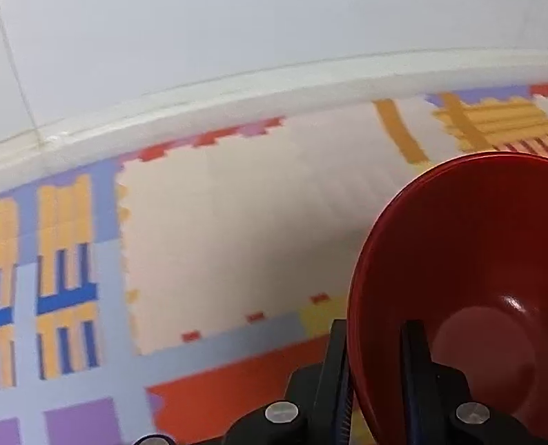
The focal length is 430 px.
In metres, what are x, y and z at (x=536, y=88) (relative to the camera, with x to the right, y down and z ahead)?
(0.353, -0.191, 0.483)

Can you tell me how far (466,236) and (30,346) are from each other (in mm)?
318

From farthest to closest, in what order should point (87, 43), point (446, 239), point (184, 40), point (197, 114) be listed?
point (197, 114), point (184, 40), point (87, 43), point (446, 239)

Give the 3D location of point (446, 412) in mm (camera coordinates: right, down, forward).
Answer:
(31, 37, 71)

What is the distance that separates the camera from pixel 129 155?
39.9 cm

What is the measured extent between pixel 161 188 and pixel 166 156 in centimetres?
3.8

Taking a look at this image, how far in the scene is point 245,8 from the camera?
348 millimetres

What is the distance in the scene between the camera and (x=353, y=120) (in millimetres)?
427

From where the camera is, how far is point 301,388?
0.087 metres

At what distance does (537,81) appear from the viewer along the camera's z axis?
1.602ft

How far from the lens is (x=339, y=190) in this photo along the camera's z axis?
0.372m

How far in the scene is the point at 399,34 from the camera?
411 mm

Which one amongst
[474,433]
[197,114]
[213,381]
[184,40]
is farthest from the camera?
[197,114]

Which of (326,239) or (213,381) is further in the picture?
(326,239)

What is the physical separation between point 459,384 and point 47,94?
398mm

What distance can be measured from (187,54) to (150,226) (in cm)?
15.7

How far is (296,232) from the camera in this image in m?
0.344

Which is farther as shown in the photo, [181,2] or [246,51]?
[246,51]

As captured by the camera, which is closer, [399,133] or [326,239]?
[326,239]

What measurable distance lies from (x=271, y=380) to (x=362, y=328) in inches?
7.30

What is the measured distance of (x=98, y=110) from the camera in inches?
14.79

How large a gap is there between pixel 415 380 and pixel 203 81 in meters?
0.368

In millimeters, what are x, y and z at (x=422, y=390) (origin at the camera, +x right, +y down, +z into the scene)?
(29, 35, 78)
